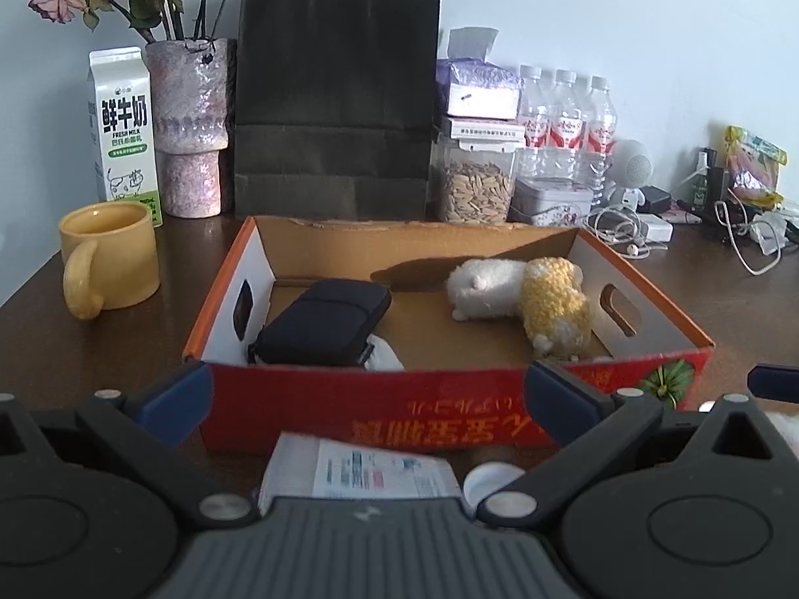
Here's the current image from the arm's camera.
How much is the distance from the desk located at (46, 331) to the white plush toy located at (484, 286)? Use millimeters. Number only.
383

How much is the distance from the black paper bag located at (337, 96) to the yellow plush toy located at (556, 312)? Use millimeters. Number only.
380

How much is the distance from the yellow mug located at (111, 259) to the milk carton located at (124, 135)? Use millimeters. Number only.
215

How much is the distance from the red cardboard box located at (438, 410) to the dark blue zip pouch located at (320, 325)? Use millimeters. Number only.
116

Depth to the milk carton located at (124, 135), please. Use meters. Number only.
0.523

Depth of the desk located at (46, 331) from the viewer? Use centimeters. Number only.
35.6

